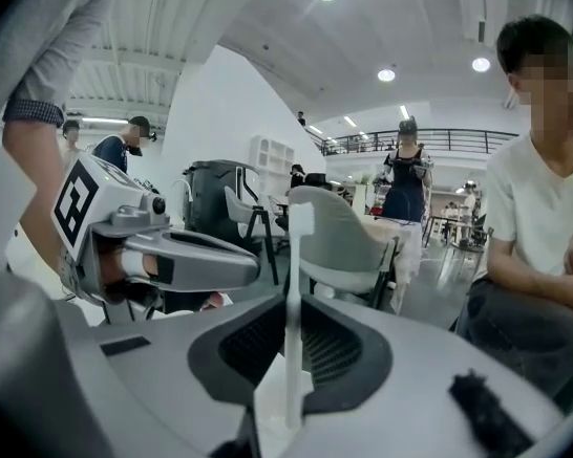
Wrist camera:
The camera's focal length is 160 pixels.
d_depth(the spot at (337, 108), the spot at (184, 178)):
12.4 ft.
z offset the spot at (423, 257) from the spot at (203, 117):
1.5 ft.
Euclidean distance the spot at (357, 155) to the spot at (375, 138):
3.4 ft.
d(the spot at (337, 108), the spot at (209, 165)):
21.9 ft.
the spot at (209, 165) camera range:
4.4 ft.
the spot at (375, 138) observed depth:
15.9 ft.
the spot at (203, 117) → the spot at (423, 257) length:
13.9 ft.
